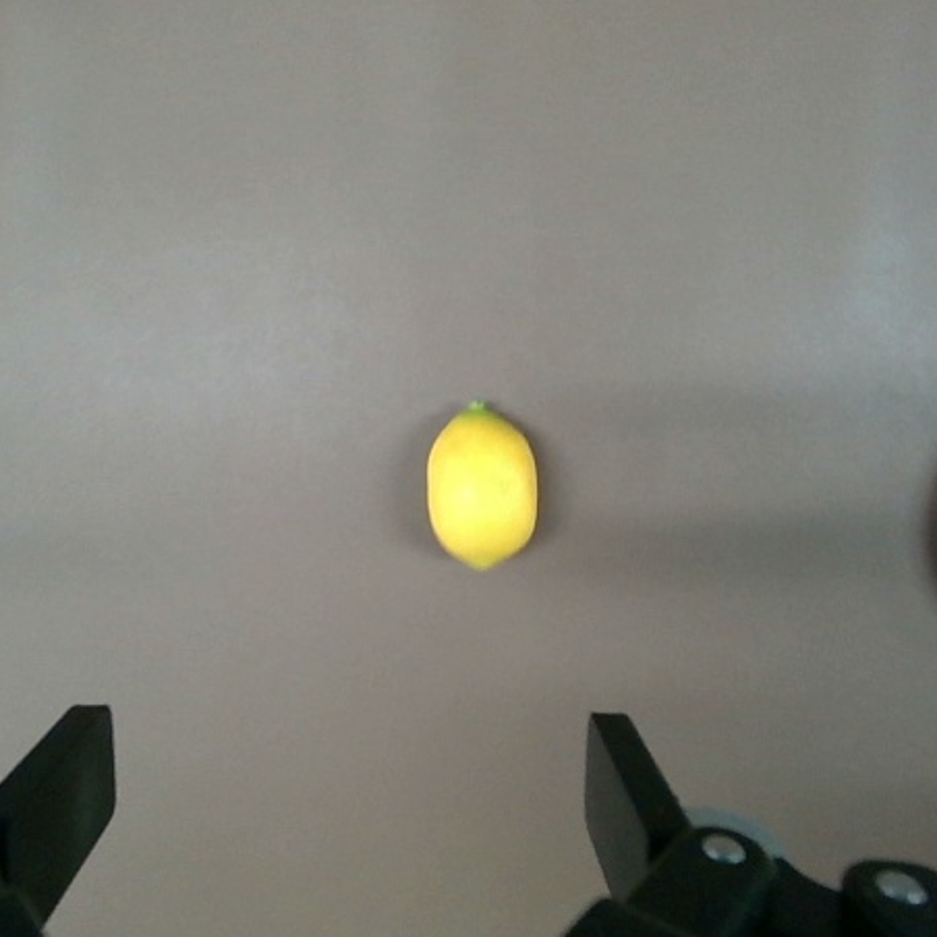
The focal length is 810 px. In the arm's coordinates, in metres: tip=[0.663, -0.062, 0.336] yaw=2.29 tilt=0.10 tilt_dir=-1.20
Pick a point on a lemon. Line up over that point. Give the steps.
Lemon: pixel (481, 459)
Going straight down, the gripper lands at: (433, 529)
Gap right in the image ≈ 0.028 m
Gap up in the image ≈ 0.041 m
Image right, in the arm's axes = (cos(yaw), sin(yaw)) = (cos(2.29), sin(2.29)) = (-0.659, 0.752)
Image up, in the arm's axes = (-sin(yaw), cos(yaw)) = (-0.752, -0.659)
Move = gap right × image right + gap up × image up = 0.028 × (-0.659, 0.752) + 0.041 × (-0.752, -0.659) = (-0.049, -0.006) m
Target = tip + move = (0.663, -0.062) + (-0.049, -0.006) = (0.614, -0.068) m
Distance to move = √((-0.049)² + (-0.006)²) = 0.049 m
Lined up to begin with (within 0.02 m)? 0.049 ≥ 0.02, so no
